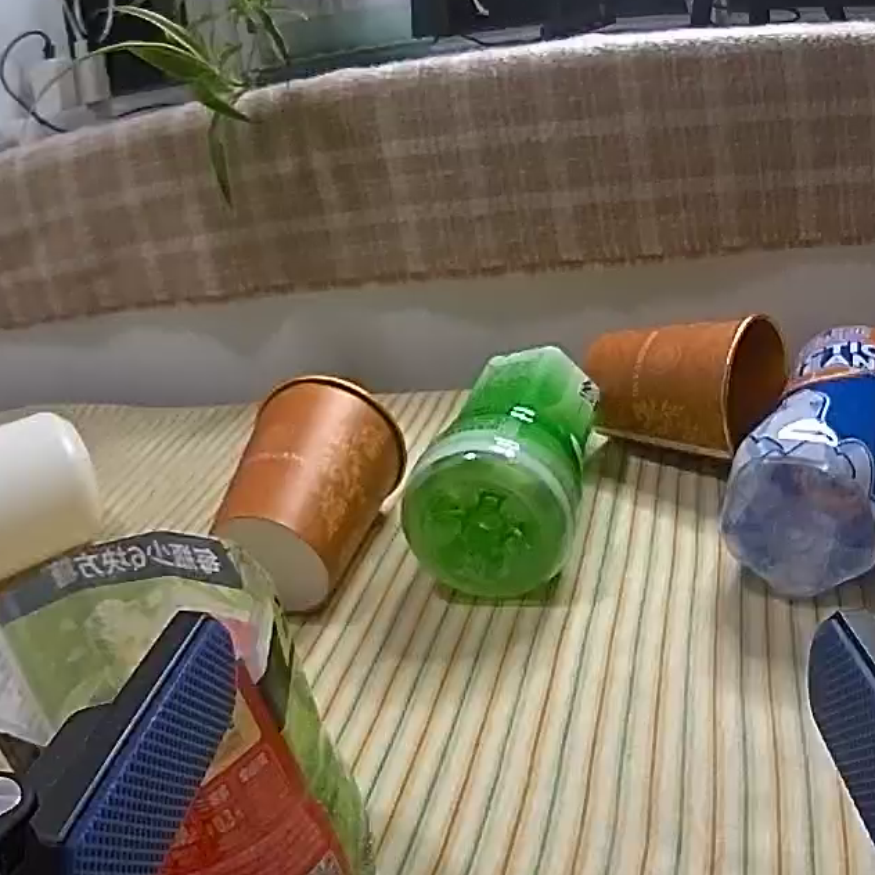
(1) Tapping the white cup at 11,497 on its left side as the camera sees it: will that move the white cup at 11,497 away from the green bottle at 488,510?
Solution: No.
(2) If the white cup at 11,497 and the orange paper cup at 327,453 got mixed up and traded places, where would the white cup at 11,497 sit relative to the orange paper cup at 327,453 afterward, left or right?
Solution: Right.
(3) If the robot clears objects from left to right in the image, which does it pick first, the orange paper cup at 327,453 or the green bottle at 488,510?
Solution: The orange paper cup.
